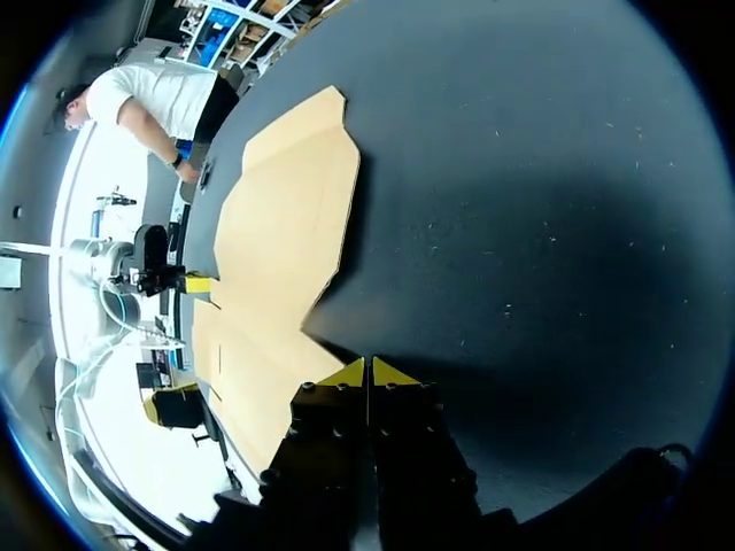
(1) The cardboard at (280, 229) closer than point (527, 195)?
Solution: Nope.
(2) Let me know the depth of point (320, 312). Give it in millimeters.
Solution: Roughly 133 mm.
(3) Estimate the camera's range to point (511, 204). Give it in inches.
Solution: Roughly 2.9 in.
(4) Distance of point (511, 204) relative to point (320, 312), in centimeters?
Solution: Roughly 10.9 cm.
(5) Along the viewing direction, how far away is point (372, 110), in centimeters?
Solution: Roughly 12.2 cm.
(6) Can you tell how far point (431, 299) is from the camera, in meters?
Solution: Roughly 0.093 m.
